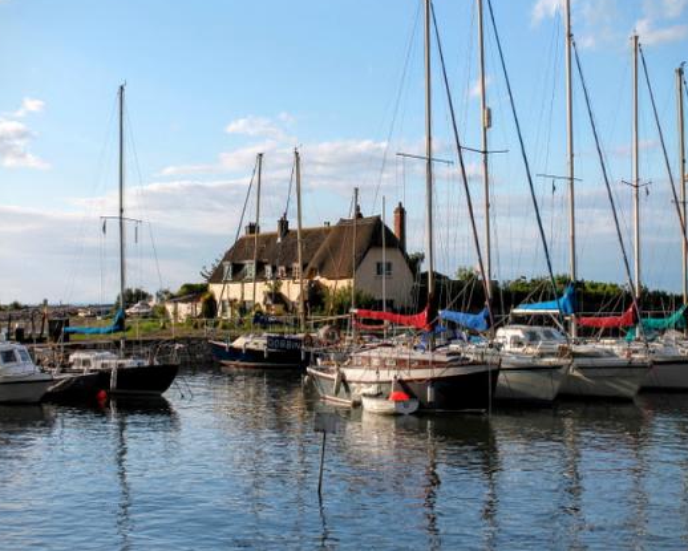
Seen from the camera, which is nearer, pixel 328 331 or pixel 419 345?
pixel 419 345

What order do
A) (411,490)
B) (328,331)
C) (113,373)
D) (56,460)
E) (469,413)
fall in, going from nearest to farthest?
1. (411,490)
2. (56,460)
3. (469,413)
4. (113,373)
5. (328,331)

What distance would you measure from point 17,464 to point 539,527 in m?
16.3

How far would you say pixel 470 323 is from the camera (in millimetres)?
42302

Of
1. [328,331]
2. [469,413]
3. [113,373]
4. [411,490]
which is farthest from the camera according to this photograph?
[328,331]

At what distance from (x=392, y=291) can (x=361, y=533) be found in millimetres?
59055

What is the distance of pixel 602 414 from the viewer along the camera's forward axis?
37394mm

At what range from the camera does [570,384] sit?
4140 cm

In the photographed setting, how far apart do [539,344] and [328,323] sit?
2942 centimetres

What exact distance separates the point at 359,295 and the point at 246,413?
3398cm

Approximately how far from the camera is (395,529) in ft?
65.5

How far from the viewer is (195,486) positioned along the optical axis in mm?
24306

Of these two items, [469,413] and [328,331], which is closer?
[469,413]

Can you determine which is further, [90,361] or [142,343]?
[142,343]

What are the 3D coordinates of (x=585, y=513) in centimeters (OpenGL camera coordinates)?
(562, -554, -2120)

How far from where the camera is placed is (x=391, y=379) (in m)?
36.8

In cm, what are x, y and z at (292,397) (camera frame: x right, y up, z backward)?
(-254, -608, -4510)

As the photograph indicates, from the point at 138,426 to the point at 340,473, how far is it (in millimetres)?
12489

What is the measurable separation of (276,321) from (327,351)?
17.1 meters

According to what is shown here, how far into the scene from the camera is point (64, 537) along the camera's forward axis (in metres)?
19.5

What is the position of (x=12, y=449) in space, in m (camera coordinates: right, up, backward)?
(-11.07, -5.82, -30.22)

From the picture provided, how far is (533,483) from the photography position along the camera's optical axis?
2440 centimetres

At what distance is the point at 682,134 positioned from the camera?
55760 mm
